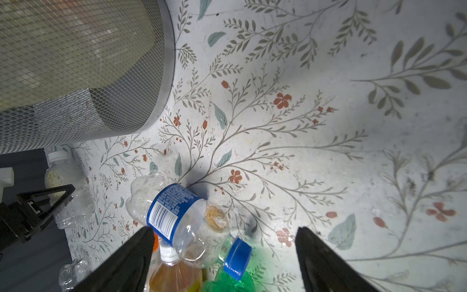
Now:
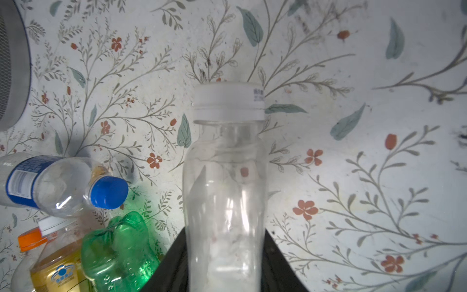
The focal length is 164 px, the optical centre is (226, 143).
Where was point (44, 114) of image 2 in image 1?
[171, 134]
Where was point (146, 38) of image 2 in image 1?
[330, 109]
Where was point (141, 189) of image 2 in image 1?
[257, 253]
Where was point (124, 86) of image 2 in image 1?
[276, 148]
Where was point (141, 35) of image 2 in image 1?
[324, 104]
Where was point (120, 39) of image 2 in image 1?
[289, 96]
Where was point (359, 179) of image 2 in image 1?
out of view
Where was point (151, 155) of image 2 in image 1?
[284, 230]
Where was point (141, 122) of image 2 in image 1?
[284, 194]
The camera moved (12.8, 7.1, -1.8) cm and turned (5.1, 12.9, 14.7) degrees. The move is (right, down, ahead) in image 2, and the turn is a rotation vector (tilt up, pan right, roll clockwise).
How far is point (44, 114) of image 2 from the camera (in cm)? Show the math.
In image 1: (171, 134)
Lens distortion: small
With the camera's turn undone = (171, 134) rotated by (-5.1, -12.9, -14.7) degrees = (127, 169)
Shift in x = 127 - 44 = 83 px
Pixels from centre = 127 - 226 = -99 px
Depth = (focal length × move right - pixels from centre × move ahead) / shift = (164 × 12.8 - (-99) × (-1.8)) / 83 = (2099.2 - 178.2) / 83 = 1921 / 83 = 23.1 cm
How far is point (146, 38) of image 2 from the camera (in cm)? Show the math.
In image 1: (330, 109)
Lens distortion: small, but non-square pixels can throw off triangulation
Depth by eye ≈ 16.9 cm
